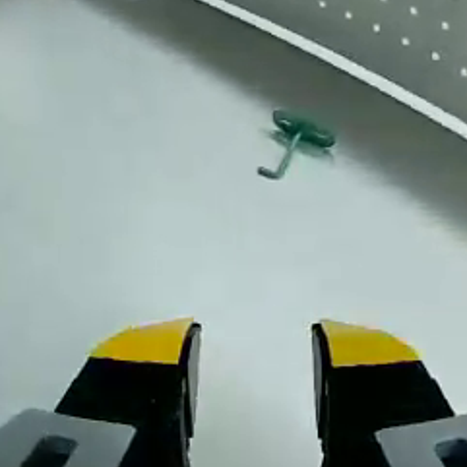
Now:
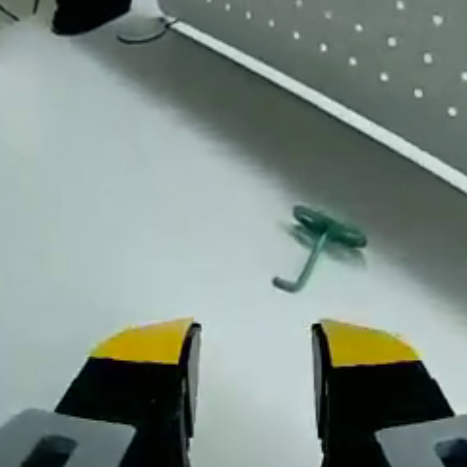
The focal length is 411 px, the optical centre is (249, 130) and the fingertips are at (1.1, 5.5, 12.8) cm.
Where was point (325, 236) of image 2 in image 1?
[298, 136]
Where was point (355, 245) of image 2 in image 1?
[325, 144]
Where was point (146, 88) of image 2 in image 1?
[146, 35]
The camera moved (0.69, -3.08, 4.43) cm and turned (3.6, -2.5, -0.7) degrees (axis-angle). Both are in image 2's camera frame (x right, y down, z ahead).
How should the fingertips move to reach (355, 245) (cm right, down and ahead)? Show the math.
Same point in image 1: (325, 144)
Lens distortion: too large to triangulate
Estimated depth ~ 21.1 cm
Right of the camera ~ 5.8 cm
Down from the camera ~ 6.2 cm
Offset = (right, down, depth) - fingertips = (5.8, 6.2, 21.1) - (1.1, 5.5, 12.8) = (4.7, 0.7, 8.3) cm
Between the fingers? no
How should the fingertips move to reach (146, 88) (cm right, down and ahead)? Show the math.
Same point in image 1: (146, 35)
Lens distortion: too large to triangulate
Estimated depth ~ 33.7 cm
Right of the camera ~ -8.7 cm
Down from the camera ~ -3.6 cm
Offset = (right, down, depth) - fingertips = (-8.7, -3.6, 33.7) - (1.1, 5.5, 12.8) = (-9.8, -9.1, 20.9) cm
Between the fingers? no
